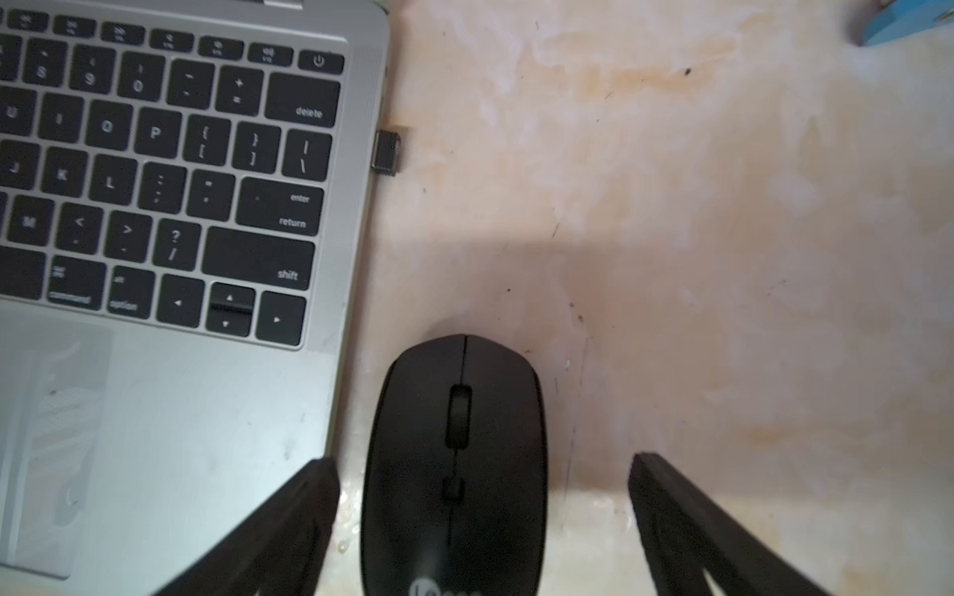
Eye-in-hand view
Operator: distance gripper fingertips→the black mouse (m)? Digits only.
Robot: 0.008
